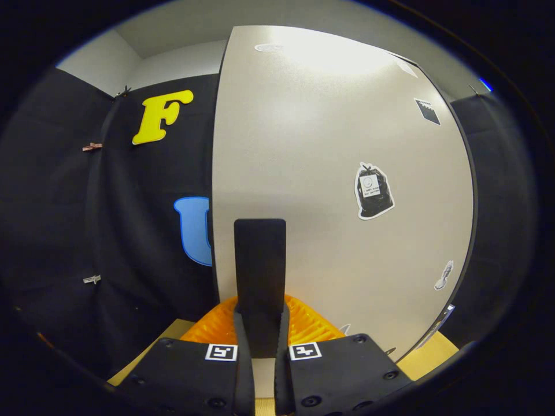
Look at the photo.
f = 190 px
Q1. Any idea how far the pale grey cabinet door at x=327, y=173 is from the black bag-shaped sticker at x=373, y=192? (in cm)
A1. Around 5.3cm, point to point.

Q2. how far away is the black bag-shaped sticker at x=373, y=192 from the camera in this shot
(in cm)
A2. 16.8cm, roughly.

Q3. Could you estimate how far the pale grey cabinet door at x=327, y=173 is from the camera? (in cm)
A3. Its depth is about 16.4cm.

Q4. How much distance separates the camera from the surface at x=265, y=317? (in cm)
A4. Its depth is about 10.5cm.

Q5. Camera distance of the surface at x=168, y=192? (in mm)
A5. About 584mm from the camera.

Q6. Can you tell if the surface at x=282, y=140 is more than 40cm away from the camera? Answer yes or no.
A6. no

